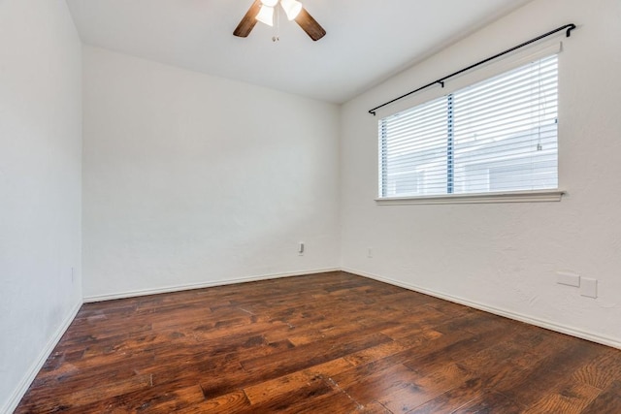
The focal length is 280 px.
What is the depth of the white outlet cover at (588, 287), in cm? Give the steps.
Opposite edges: (588, 278), (588, 297)
Physical size ≈ 12.6 cm
Size in the image = 297 - 278 = 19 px
Distance from the camera = focal length * physical size / size in the image = 280 * 12.6 / 19 = 185.7 cm
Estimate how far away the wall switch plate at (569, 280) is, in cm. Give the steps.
Opposite edges: (556, 277), (580, 281)
Physical size ≈ 16.8 cm
Size in the image = sqrt((580 - 556)^2 + (281 - 277)^2) = 24 px
Distance from the camera = focal length * physical size / size in the image = 280 * 16.8 / 24 = 196.0 cm
